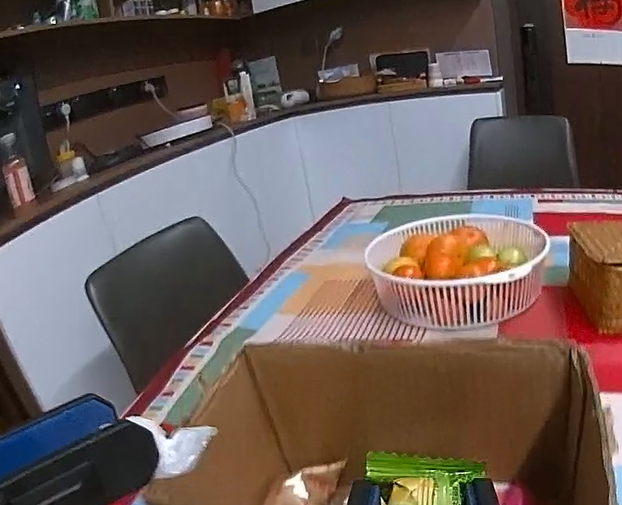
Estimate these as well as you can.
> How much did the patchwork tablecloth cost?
The photo can't show what the tablecloth cost.
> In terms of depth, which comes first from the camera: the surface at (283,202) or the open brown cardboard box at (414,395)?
the open brown cardboard box at (414,395)
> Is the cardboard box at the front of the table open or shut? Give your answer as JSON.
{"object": "cardboard box", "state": "open"}
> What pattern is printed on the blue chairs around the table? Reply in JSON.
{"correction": "The chairs are not blue; they are dark grey or black", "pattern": "none visible, they look plain"}
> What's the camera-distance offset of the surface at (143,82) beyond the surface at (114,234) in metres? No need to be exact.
0.6 meters
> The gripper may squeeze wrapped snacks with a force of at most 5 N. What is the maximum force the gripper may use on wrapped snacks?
The gripper may use at most 5 N on wrapped snacks.
